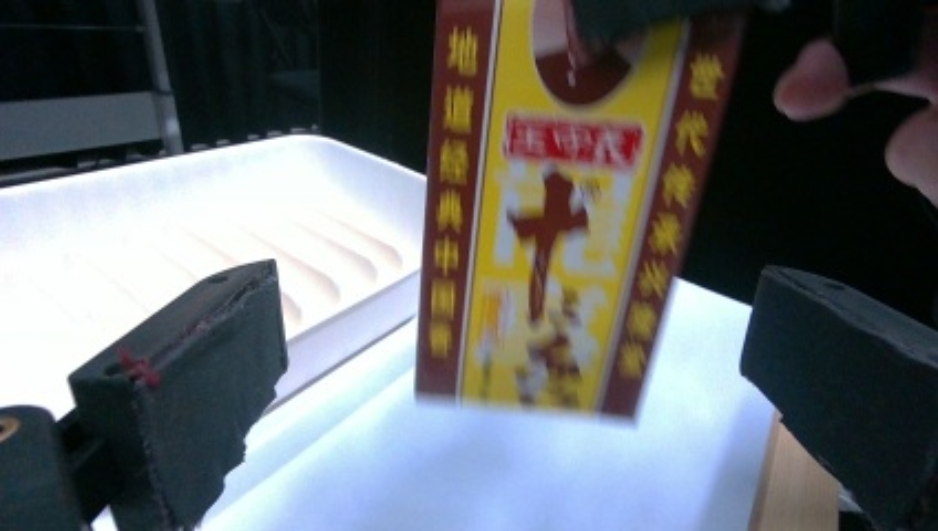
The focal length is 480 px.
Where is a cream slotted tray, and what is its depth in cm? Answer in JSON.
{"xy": [116, 235], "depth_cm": 27.1}
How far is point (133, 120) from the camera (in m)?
1.552
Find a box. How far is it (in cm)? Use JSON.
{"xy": [574, 122], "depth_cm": 9.8}
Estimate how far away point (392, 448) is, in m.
0.246
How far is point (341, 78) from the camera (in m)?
1.411
